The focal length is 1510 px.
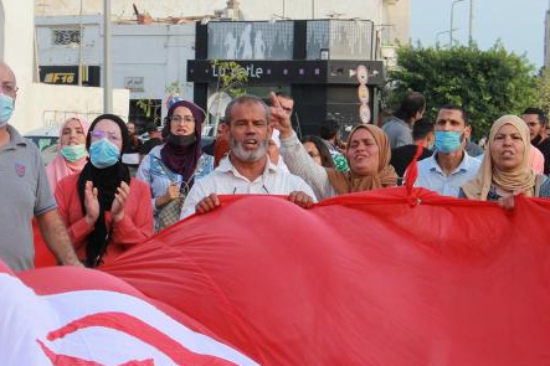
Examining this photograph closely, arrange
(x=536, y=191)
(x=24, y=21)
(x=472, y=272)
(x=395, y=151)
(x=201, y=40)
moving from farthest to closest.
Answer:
(x=201, y=40) > (x=24, y=21) > (x=395, y=151) > (x=536, y=191) > (x=472, y=272)

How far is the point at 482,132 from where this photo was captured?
60.7 m

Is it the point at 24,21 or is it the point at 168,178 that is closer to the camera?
the point at 168,178

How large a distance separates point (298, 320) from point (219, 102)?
43542mm

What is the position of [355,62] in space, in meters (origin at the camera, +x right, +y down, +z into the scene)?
(2.92, -4.36, 54.92)

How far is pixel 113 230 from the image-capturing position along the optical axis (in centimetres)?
831

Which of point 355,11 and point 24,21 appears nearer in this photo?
point 24,21

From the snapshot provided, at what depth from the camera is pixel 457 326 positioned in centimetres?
658

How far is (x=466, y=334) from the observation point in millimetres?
6547

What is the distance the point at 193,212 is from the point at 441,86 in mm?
52702

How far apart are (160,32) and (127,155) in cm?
4940

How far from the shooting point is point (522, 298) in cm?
670

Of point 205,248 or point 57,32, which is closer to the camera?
point 205,248

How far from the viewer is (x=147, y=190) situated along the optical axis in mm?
8547

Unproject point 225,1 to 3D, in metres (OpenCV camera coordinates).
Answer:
(-2.22, -8.11, 67.80)

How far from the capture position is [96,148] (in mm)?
8515

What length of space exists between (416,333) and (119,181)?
2615 millimetres

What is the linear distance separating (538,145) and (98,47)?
46.1 metres

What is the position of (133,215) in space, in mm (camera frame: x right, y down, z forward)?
(-783, 179, 8373)

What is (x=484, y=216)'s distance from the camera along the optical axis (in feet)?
23.1

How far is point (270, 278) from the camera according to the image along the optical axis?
6.62m

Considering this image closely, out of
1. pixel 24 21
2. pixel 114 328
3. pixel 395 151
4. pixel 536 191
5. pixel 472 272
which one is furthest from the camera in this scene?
pixel 24 21

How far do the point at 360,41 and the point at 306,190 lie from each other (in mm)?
49492
